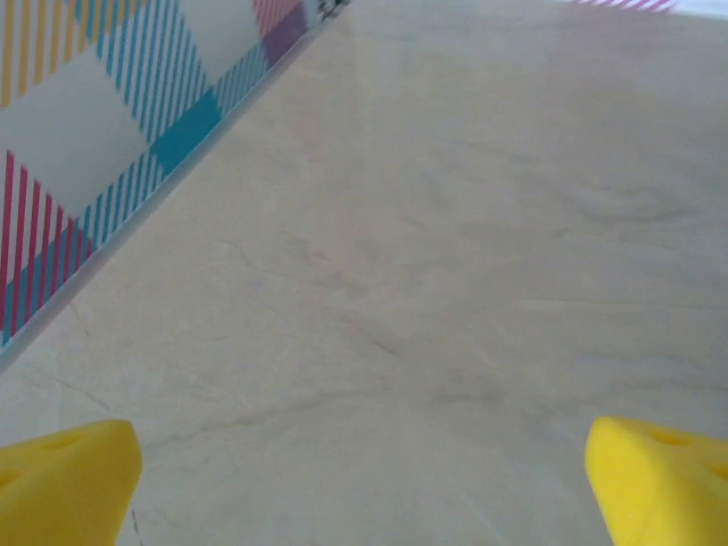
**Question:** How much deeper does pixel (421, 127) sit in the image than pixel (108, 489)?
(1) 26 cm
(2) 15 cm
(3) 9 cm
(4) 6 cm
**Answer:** (1) 26 cm

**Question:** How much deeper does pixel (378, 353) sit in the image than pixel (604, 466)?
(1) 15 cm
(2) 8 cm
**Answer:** (1) 15 cm

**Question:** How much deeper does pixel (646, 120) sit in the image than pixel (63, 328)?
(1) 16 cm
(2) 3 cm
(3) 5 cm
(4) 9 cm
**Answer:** (3) 5 cm

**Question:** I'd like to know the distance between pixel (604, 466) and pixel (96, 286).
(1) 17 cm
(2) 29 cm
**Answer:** (2) 29 cm

